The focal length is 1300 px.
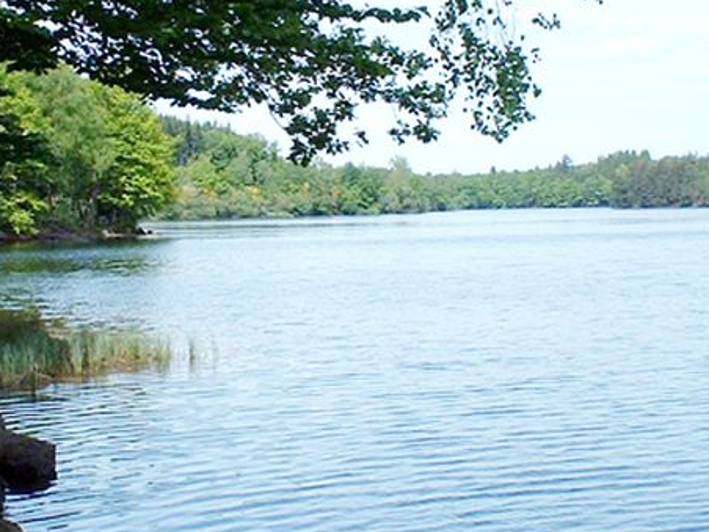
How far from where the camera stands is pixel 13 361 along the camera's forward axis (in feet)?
98.1

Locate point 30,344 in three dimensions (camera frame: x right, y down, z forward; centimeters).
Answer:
(-795, 192, 3145)

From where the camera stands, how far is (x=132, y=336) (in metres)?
34.9

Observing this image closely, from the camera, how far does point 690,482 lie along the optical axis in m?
18.5

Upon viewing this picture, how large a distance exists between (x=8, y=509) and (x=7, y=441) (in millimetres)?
1835

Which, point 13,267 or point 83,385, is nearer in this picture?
point 83,385

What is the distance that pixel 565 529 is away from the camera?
16040 millimetres

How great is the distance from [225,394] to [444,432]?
21.1 ft

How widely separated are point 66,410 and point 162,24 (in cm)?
1483

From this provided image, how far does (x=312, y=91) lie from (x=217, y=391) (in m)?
14.6

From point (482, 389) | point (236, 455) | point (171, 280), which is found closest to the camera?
point (236, 455)

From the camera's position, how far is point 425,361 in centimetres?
3176

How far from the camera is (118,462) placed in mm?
20626

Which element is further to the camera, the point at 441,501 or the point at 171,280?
the point at 171,280

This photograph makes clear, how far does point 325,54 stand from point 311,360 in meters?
19.5

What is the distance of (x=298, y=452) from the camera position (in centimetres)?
2101

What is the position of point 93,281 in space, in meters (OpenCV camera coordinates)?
(-12.04, 0.72, 59.23)

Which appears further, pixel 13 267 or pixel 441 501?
pixel 13 267

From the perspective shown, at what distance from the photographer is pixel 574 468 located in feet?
63.9

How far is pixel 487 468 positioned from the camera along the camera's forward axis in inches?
770

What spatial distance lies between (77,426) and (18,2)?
12.3 m

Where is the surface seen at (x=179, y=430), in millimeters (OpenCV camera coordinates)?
(-3166, 2978, 23284)

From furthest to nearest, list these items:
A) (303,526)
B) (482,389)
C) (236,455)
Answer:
(482,389) → (236,455) → (303,526)
